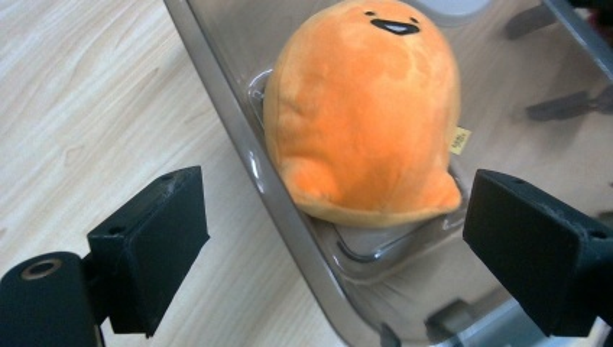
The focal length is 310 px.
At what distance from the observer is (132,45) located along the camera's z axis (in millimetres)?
290

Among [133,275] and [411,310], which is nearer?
[133,275]

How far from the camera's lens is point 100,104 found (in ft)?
0.90

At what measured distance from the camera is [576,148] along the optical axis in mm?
263

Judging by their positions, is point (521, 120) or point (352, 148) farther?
point (521, 120)

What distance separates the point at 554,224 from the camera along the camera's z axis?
0.222 feet

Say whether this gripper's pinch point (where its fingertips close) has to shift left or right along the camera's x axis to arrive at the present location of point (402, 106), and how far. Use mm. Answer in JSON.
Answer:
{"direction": "right", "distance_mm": 38}

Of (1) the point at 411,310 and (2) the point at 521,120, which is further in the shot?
(2) the point at 521,120

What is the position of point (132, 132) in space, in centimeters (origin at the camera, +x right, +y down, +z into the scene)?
(-14.9, -3.5, 26.6)

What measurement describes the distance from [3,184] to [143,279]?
28.2cm

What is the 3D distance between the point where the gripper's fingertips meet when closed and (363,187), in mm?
55

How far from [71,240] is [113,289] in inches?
8.96

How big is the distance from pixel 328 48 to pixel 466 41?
7.60 inches

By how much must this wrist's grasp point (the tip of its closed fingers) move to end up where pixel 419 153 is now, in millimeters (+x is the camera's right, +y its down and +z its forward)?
(48, -18, 47)

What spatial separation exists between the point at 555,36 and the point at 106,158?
1.373 ft

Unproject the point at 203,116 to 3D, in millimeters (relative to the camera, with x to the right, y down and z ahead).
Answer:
(-89, -50, 270)

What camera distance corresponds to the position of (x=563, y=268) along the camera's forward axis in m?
0.07

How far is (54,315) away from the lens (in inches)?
1.99

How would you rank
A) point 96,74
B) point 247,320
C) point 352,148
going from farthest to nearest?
point 96,74
point 247,320
point 352,148

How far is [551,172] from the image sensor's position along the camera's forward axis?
25.7cm

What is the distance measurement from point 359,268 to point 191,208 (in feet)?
0.57

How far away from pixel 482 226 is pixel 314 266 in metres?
0.06

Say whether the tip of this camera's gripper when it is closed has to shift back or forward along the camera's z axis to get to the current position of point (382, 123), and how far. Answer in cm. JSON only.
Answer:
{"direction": "forward", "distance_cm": 4.1}

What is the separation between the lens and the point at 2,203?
0.821 ft

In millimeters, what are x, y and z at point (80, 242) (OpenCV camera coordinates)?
(-176, 53, 242)

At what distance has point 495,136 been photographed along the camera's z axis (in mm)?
266

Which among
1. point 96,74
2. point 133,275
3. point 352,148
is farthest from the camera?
point 96,74
